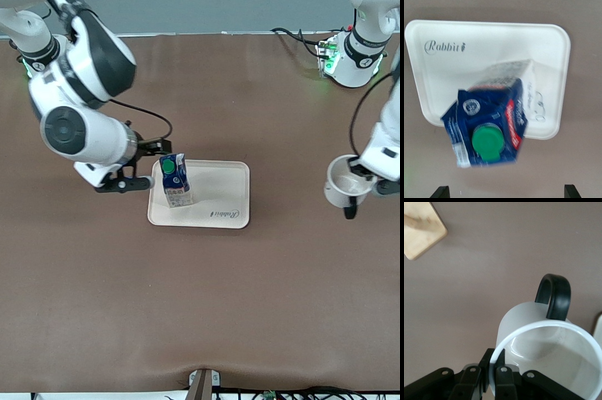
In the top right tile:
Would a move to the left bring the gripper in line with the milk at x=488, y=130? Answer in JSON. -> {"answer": true}
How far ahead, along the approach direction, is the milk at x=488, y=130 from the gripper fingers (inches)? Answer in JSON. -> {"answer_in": 1.4}
